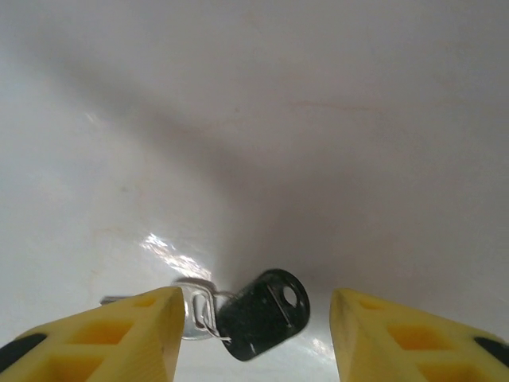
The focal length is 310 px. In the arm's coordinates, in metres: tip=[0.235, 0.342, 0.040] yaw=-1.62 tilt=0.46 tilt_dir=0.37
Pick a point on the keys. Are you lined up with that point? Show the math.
Keys: at (258, 316)
Where the gripper would land: (266, 284)
Gap right in the picture ~ -0.002 m
Gap up in the picture ~ -0.012 m
Picture right, in the arm's axes = (cos(yaw), sin(yaw)) = (cos(-1.62), sin(-1.62)) = (-0.049, -0.999)
Picture up, in the arm's axes = (-sin(yaw), cos(yaw)) = (0.999, -0.049)
Move = gap right * picture right + gap up * picture up = -0.002 * (-0.049, -0.999) + (-0.012) * (0.999, -0.049) = (-0.012, 0.003) m
Goal = tip + move = (0.235, 0.342) + (-0.012, 0.003) = (0.223, 0.345) m
Distance to move = sqrt((-0.012)**2 + 0.003**2) = 0.012 m
Lined up (within 0.02 m)? 0.012 < 0.02, so yes
